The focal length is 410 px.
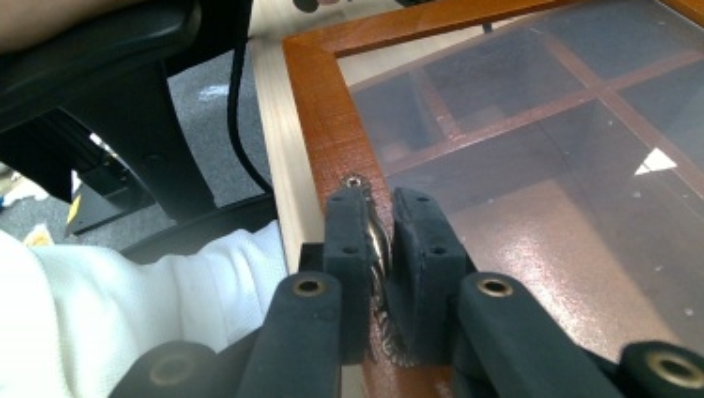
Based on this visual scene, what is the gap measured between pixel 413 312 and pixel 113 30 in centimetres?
34.4

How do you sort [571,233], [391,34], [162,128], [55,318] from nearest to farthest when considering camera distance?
[571,233]
[391,34]
[55,318]
[162,128]

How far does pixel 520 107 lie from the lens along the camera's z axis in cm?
18.2

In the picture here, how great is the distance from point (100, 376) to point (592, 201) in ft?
0.875

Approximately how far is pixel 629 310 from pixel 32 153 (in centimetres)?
143.1

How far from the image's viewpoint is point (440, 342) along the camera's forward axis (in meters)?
0.082

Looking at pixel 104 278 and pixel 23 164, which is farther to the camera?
pixel 23 164

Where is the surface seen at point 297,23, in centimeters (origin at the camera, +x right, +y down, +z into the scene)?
(-5.3, -17.0, 39.2)

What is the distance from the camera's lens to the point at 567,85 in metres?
0.186

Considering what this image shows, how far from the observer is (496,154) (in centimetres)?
17.0

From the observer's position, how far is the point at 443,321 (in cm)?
8.1

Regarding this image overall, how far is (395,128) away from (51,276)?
26.8 centimetres

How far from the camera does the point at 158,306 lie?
277 millimetres

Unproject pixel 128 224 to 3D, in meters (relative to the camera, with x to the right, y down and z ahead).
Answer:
(-0.720, 0.082, 1.291)

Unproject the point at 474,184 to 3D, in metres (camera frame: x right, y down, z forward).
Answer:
(0.048, -0.006, 0.163)

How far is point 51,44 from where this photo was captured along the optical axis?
0.332m

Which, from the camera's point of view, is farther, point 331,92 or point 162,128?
point 162,128

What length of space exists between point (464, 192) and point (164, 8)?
294mm

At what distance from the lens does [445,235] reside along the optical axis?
0.272 ft

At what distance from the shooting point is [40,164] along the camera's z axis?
1157mm

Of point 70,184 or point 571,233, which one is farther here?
point 70,184

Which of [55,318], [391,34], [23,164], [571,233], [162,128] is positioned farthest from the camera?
[23,164]
